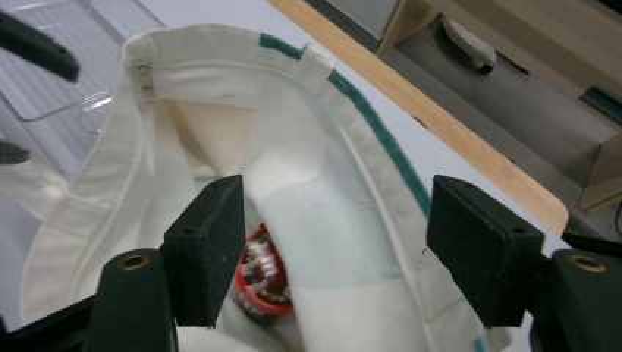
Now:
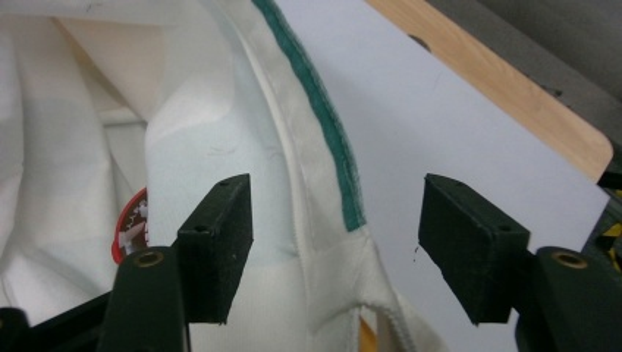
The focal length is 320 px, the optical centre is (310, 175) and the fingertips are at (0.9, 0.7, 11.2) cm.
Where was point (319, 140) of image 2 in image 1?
[409, 199]
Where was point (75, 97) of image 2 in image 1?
[178, 156]
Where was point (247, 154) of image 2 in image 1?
[340, 207]
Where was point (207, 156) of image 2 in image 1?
[310, 208]
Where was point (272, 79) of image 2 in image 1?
[366, 157]
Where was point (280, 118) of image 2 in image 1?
[374, 184]
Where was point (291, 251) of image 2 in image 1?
[393, 274]
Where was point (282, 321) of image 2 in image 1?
[392, 322]
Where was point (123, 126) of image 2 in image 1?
[204, 180]
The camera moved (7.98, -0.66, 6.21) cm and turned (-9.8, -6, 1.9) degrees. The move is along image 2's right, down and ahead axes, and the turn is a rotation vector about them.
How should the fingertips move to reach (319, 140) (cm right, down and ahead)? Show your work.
In image 1: (409, 199)
Lens distortion: small
Without the rotation = (409, 199) rotated by (9.8, 6, -1.9) degrees = (447, 140)
Disparity in x = 447 - 319 = 128 px
Pixels from centre = 447 - 310 = 137 px
Depth = (focal length * move right - pixels from centre * move ahead) / disparity = (320 * 7.98 - 137 * 6.21) / 128 = (2553.6 - 850.77) / 128 = 1702.83 / 128 = 13.3 cm
Right of the camera = (x - centre x) * depth / focal length = (319 - 310) * 13.3 / 320 = 0.4 cm
Down from the camera = (y - centre y) * depth / focal length = (140 - 175) * 13.3 / 320 = -1.5 cm
Offset = (right, down, depth) - fingertips = (0.4, -1.5, 13.3) - (0.9, 0.7, 11.2) = (-0.5, -2.2, 2.1) cm
Between the fingers? no
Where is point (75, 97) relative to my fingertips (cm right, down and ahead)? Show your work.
In image 1: (178, 156)
Lens distortion: small
Without the rotation = (178, 156) rotated by (9.8, 6, -1.9) degrees = (212, 106)
Disparity in x = 212 - 75 = 137 px
Pixels from centre = 212 - 310 = -98 px
Depth = (focal length * move right - pixels from centre * move ahead) / disparity = (320 * 7.98 - (-98) * 6.21) / 137 = (2553.6 - (-608.58)) / 137 = 3162.18 / 137 = 23.1 cm
Right of the camera: about -17.1 cm
Down from the camera: about -5.7 cm
Offset = (right, down, depth) - fingertips = (-17.1, -5.7, 23.1) - (0.9, 0.7, 11.2) = (-18.0, -6.4, 11.9) cm
Between the fingers? no
